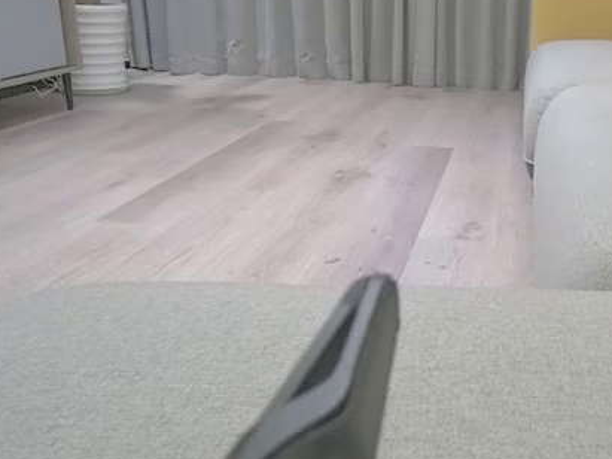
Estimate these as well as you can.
Distance of the spot at (228, 254) from camera < 1m?
A) Yes
B) No

B

The spot at (419, 216) vs the spot at (283, 266): is the first one farther from the camera?
A) Yes
B) No

A

Can you tell me whether the spot at (64, 423) or the spot at (313, 389) is closer to the camera?
A) the spot at (313, 389)
B) the spot at (64, 423)

A

Camera distance of the spot at (346, 51)?
A) 2.03m
B) 6.97m
C) 3.76m

C

Please tell me the depth of the spot at (27, 67) as seen from the camera.
A) 28.45m
B) 6.06m
C) 2.80m
D) 13.13m

C

